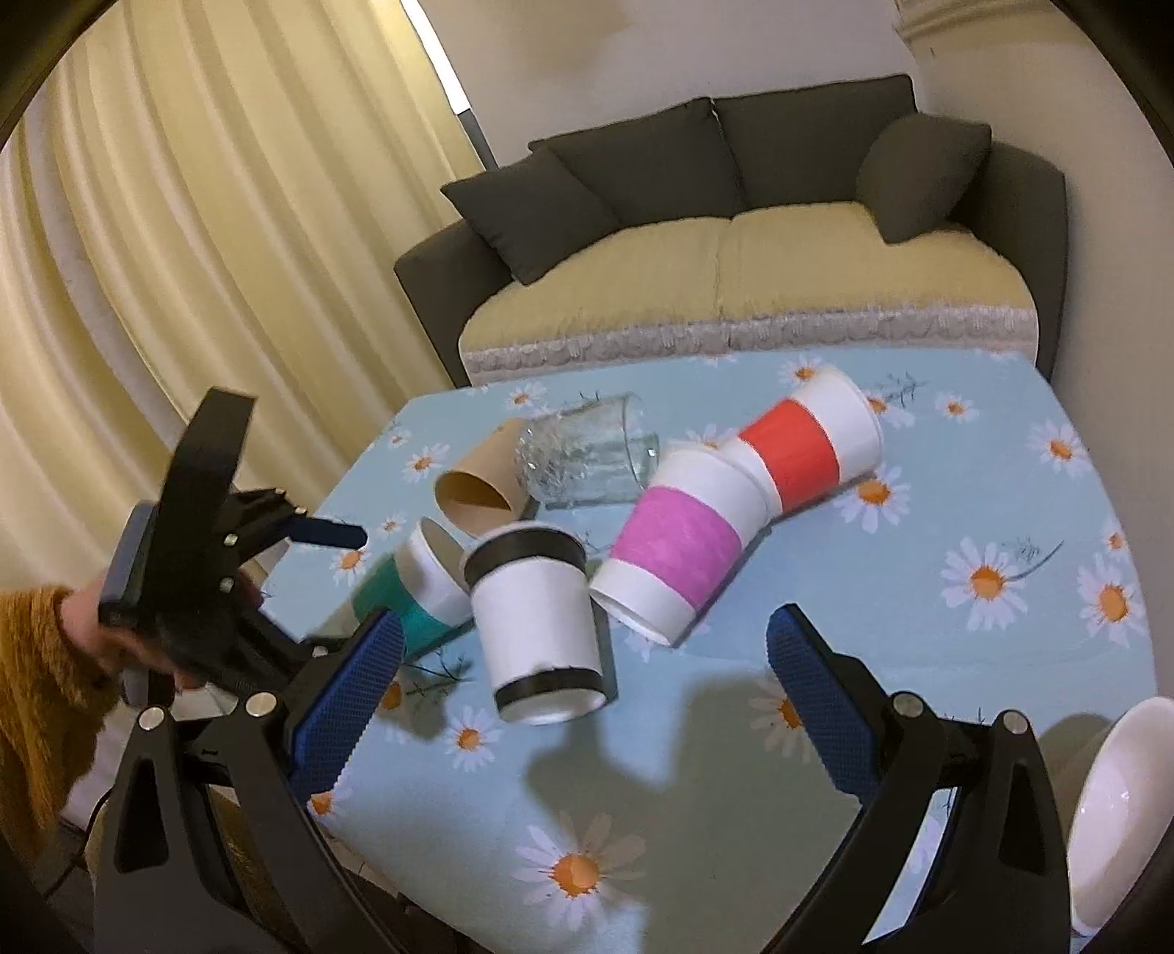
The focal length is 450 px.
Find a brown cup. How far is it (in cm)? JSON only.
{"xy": [467, 492], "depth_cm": 35.5}
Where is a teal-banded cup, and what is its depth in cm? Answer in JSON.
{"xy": [413, 581], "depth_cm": 25.1}
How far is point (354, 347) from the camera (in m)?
0.97
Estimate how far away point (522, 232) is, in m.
0.90
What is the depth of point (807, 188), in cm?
80.8
